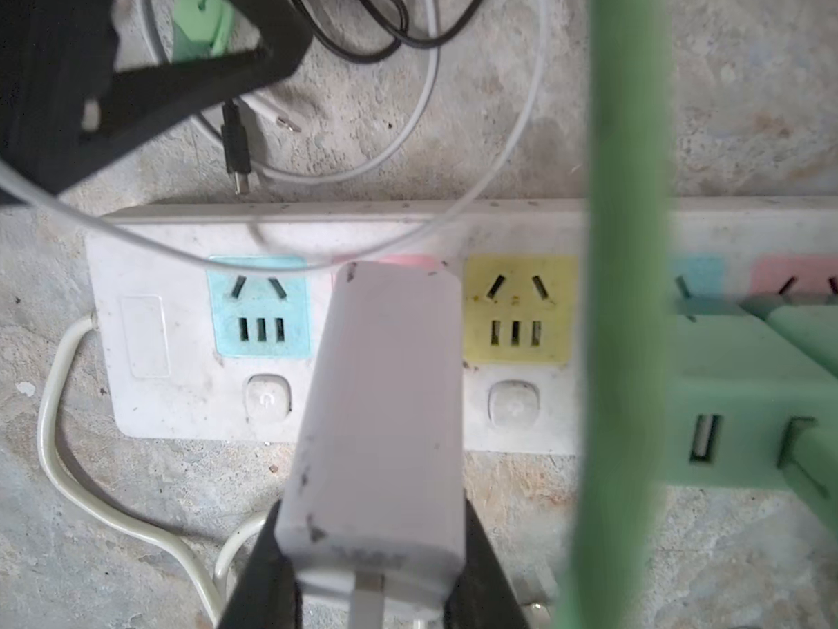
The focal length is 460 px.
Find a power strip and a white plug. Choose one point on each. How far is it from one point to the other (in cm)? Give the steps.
Power strip: at (186, 388), depth ≈ 16.7 cm
White plug: at (370, 522), depth ≈ 6.7 cm
Offset across the image ≈ 6.8 cm
Depth offset = 16.7 − 6.7 = 10.0 cm
Distance = √(offset across the image² + depth offset²) = √(6.8² + 10.0²) = 12.1 cm
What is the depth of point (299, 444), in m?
0.075
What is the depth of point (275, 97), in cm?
16.9
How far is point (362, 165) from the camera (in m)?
0.171
